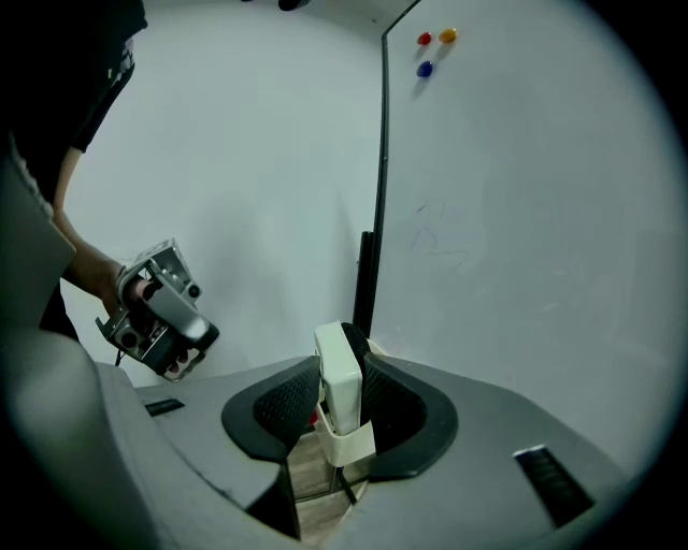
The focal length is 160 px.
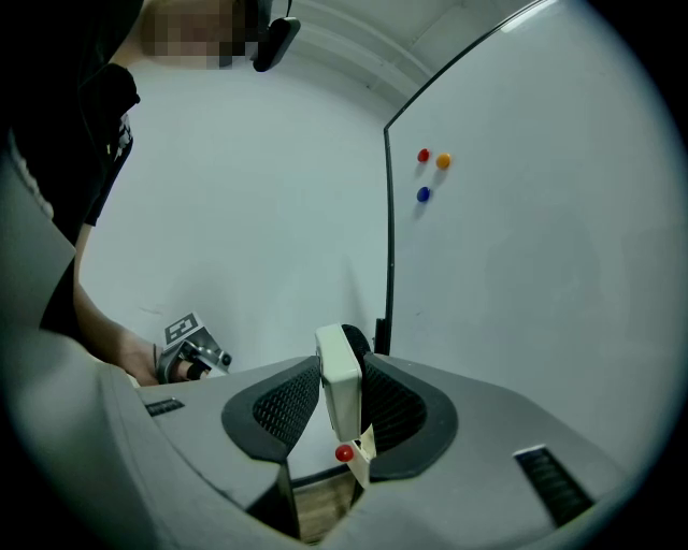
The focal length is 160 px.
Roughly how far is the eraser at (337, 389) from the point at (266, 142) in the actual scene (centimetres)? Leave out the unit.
108.1

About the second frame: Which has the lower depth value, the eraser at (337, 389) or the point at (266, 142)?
eraser at (337, 389)

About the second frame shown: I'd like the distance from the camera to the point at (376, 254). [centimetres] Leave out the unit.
93.5

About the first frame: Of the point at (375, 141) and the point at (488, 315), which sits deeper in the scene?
point at (375, 141)

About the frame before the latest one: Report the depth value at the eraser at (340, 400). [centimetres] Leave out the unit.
9.5

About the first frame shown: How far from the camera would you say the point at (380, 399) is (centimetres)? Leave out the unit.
8.2

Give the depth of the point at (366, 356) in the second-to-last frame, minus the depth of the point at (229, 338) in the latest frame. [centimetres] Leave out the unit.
-44.9

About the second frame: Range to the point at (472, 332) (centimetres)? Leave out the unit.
15.5

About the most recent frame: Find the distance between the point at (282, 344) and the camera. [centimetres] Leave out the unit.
64.5

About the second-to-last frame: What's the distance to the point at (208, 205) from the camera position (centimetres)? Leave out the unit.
46.2

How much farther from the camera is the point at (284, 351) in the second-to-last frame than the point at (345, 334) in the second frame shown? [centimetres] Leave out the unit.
55.4

